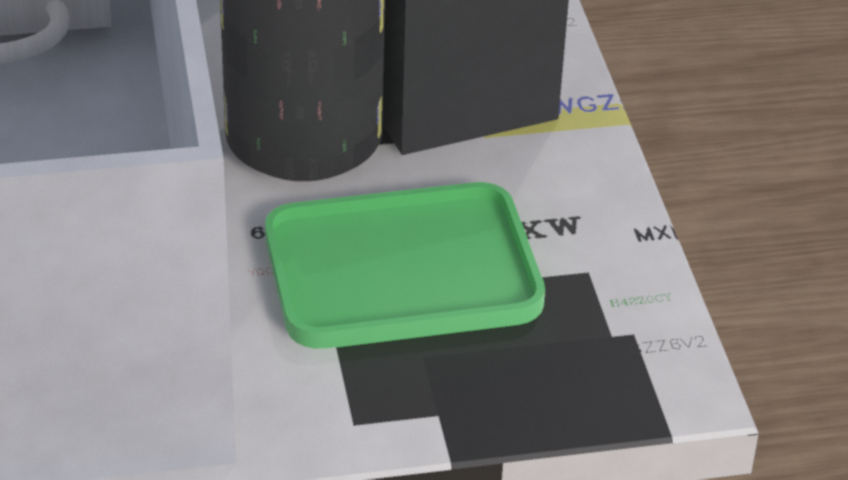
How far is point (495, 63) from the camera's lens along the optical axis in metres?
1.094

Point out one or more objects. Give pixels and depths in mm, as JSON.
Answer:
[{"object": "tray", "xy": [402, 265], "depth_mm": 1042}]

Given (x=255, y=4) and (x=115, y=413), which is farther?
(x=255, y=4)

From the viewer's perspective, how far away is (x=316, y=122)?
106.1cm

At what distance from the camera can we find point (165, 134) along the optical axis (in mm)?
1113

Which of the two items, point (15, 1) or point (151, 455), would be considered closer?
point (151, 455)

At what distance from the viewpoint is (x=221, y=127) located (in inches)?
44.23

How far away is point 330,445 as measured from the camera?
0.956m

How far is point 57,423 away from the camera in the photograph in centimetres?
91.2

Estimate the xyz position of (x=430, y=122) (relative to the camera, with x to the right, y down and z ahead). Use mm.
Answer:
(3, -59, 1102)

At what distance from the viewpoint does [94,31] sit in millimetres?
1179

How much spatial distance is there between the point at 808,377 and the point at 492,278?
1269 millimetres

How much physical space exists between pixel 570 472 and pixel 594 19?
1.798 m

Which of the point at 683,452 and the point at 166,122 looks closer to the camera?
the point at 683,452

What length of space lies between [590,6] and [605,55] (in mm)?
104

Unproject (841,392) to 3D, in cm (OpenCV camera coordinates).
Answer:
(42.7, 15.6, 223.2)

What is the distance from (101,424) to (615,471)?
0.229 metres

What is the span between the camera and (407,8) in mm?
1050
